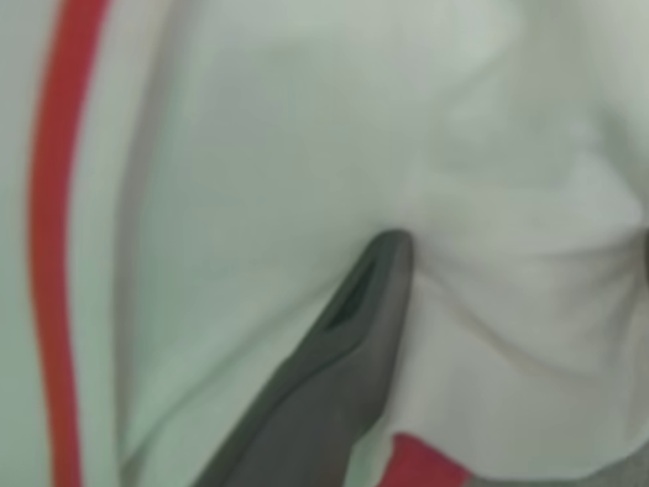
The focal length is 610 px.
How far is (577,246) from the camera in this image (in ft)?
0.30

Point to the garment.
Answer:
(521, 32)

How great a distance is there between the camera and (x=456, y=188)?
95 millimetres

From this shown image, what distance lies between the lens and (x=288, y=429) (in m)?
0.07

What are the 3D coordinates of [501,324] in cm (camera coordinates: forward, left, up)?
(9.5, -2.8, -1.3)

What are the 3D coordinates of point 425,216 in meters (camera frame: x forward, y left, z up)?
(0.097, -0.016, 0.004)

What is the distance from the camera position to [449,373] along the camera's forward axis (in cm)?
9.7

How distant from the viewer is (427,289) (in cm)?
9.8

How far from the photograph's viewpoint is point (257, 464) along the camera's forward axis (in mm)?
69

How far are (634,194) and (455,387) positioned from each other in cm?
4.3

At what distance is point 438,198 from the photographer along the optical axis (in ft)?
0.31

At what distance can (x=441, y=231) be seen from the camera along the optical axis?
0.10 m
